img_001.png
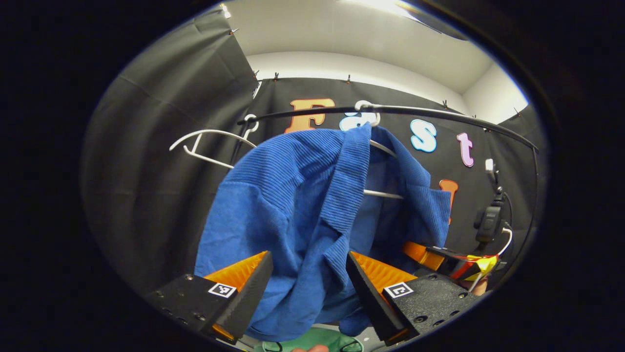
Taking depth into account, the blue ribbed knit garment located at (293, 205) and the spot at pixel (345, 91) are 968 millimeters apart.
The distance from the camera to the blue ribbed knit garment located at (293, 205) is 199 millimeters.
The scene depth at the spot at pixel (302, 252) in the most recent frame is 206 millimeters.
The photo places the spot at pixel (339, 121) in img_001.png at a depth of 801 millimeters.
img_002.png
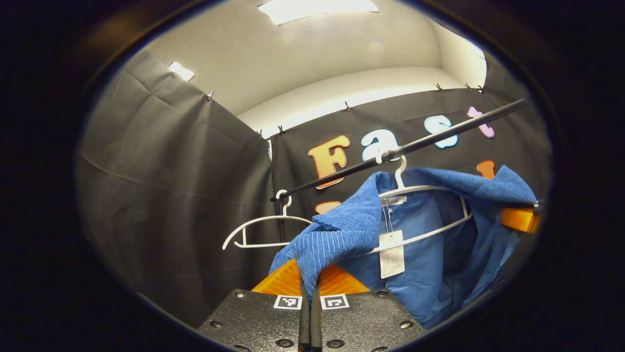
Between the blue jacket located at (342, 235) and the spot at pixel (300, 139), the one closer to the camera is the blue jacket located at (342, 235).
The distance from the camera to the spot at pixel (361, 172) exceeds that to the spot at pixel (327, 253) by 676 millimeters.
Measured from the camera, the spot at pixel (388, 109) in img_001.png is 239 millimeters away.
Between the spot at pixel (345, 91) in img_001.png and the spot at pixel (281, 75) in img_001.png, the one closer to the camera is the spot at pixel (345, 91) in img_001.png.
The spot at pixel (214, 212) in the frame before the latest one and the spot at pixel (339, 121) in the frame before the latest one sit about 801 millimeters from each other.
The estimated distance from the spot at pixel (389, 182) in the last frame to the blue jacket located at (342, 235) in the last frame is 181 millimeters.
